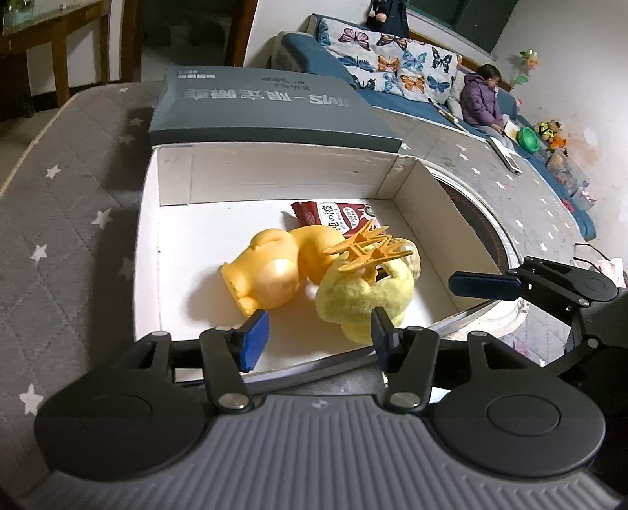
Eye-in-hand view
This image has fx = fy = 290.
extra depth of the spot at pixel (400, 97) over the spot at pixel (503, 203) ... 1.23 metres
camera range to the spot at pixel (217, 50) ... 2.41 metres
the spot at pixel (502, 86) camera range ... 2.44 metres
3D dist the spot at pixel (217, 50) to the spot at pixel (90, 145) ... 2.98 metres
